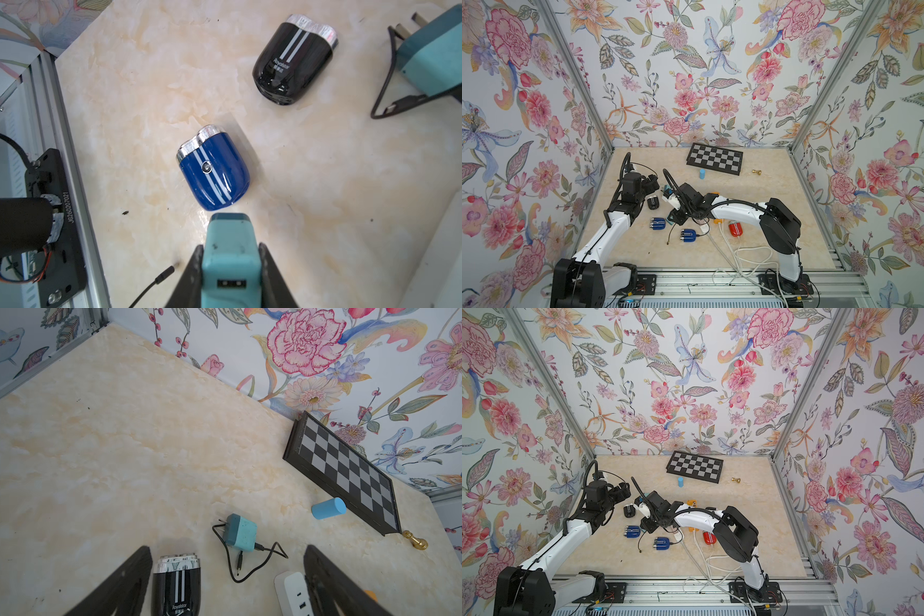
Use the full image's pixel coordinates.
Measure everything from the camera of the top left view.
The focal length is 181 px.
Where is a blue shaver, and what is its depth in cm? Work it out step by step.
Pixel: (213, 171)
Edges: (195, 135), (233, 203)
Span in pixels = √((233 − 195)² + (203 − 135)²) = 78 px
Actual span ≈ 6.7 cm
Distance from the camera = focal length × actual span / span in pixels = 181 × 6.7 / 78 = 15.5 cm
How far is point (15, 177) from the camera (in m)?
0.29
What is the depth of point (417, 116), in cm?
14.4
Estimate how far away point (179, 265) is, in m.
0.18
